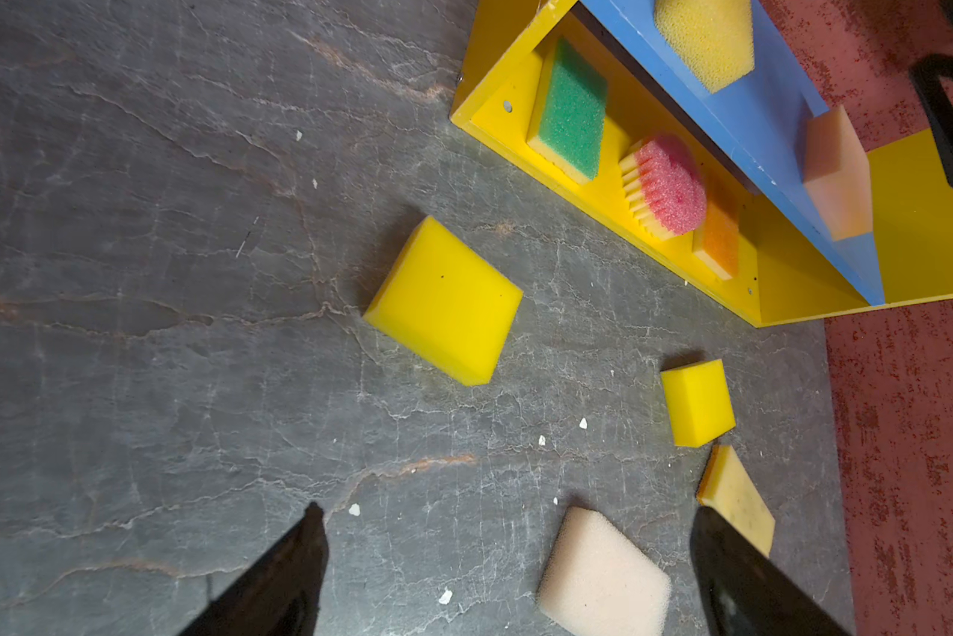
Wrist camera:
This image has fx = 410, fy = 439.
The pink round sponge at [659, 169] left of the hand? No
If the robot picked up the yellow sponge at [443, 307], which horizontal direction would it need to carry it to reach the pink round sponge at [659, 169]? Right
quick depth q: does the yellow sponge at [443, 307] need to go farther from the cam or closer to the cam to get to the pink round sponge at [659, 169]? Farther
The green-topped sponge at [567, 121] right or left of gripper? Right
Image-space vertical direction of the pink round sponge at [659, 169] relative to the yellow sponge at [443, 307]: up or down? Up
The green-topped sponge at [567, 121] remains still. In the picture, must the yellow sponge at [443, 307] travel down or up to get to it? Up
